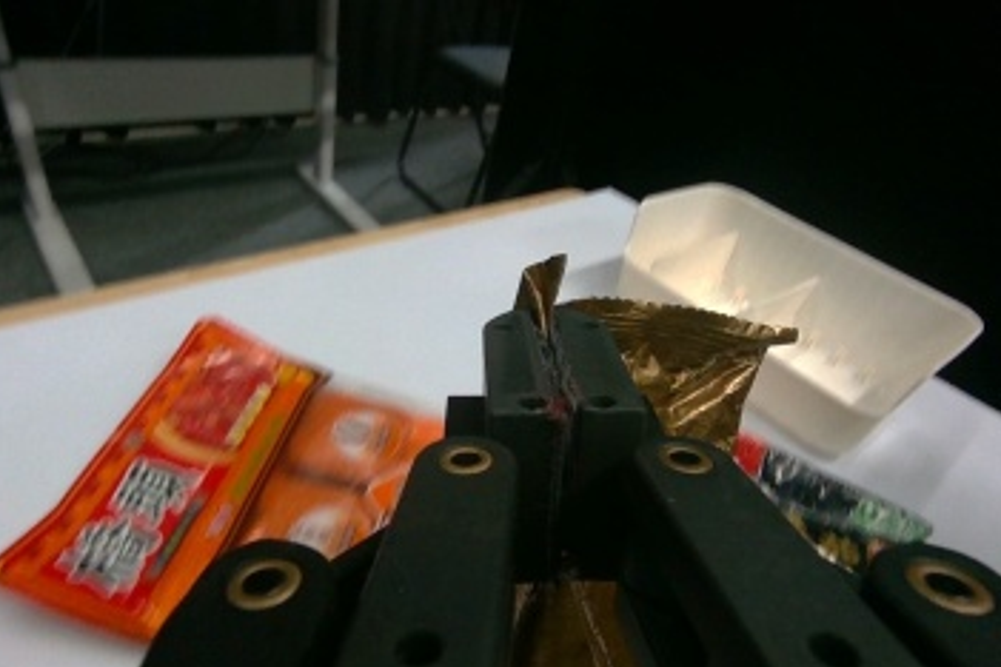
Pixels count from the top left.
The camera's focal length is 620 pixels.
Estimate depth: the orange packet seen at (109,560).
Somewhere near 27.2 centimetres.

